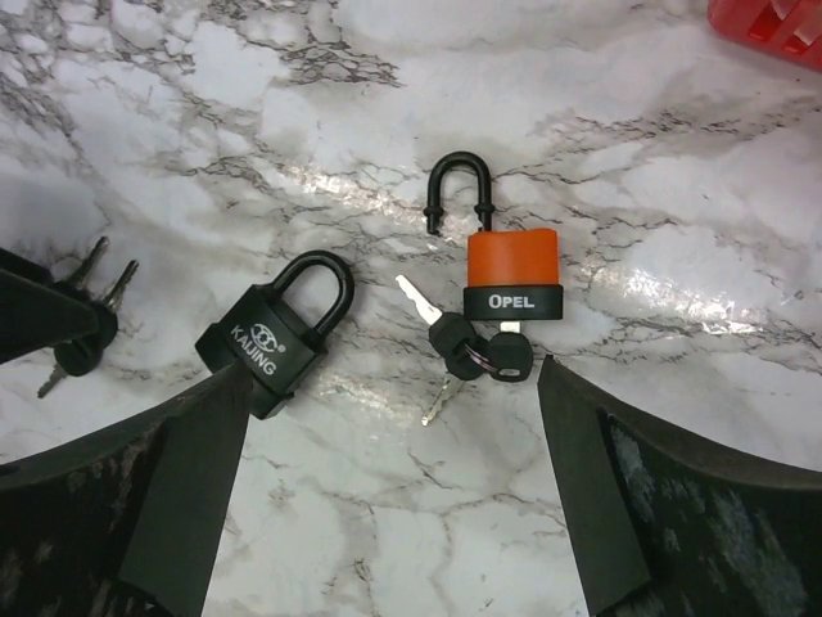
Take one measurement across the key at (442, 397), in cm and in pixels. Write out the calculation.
Real span: about 3.0 cm
Opposite edges: (425, 424), (456, 378)
Apparent span = sqrt((456 - 425)^2 + (424 - 378)^2) = 55 px
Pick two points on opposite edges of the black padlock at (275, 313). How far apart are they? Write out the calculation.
Real span: about 5.1 cm
Opposite edges: (251, 288), (319, 359)
Apparent span = sqrt((319 - 251)^2 + (359 - 288)^2) = 98 px
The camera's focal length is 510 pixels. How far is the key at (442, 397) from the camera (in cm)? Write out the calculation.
Distance from the camera = focal length * real span / apparent span = 510 * 3.0 / 55 = 27.8 cm
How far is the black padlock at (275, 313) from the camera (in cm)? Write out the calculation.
Distance from the camera = focal length * real span / apparent span = 510 * 5.1 / 98 = 26.5 cm
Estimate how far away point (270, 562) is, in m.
0.29
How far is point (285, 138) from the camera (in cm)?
27.5
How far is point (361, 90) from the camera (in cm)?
26.4
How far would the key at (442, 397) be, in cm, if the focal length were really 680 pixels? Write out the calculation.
Distance from the camera = focal length * real span / apparent span = 680 * 3.0 / 55 = 37.1 cm
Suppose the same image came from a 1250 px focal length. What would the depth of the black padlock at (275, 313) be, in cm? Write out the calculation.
Distance from the camera = focal length * real span / apparent span = 1250 * 5.1 / 98 = 65.1 cm
